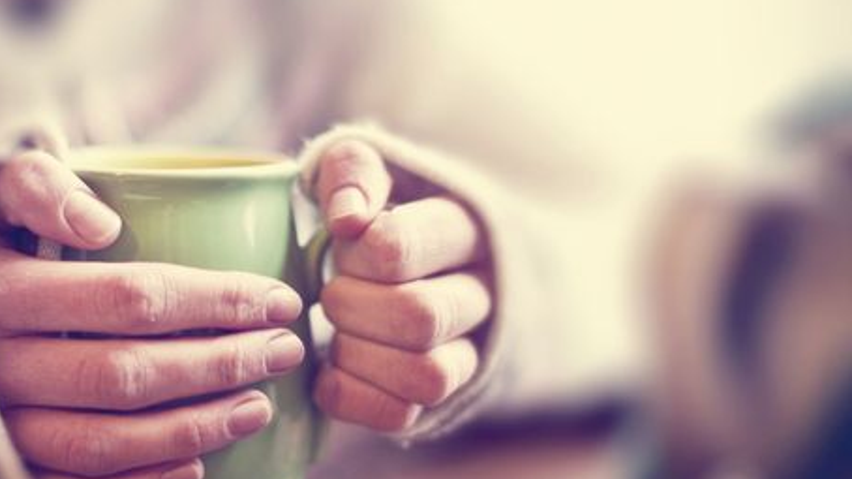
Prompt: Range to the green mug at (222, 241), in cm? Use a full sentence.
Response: The estimated depth of the green mug at (222, 241) from the camera is 47.9 cm.

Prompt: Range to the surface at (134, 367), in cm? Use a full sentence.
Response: The estimated depth of the surface at (134, 367) from the camera is 46.1 cm.

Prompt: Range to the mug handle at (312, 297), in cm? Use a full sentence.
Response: The estimated depth of the mug handle at (312, 297) from the camera is 49.4 cm.

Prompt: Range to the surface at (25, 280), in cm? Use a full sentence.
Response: The estimated depth of the surface at (25, 280) from the camera is 47.3 cm.

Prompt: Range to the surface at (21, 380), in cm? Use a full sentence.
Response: The estimated depth of the surface at (21, 380) from the camera is 47.5 cm.

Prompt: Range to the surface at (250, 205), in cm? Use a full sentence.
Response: The estimated depth of the surface at (250, 205) from the camera is 48.6 cm.

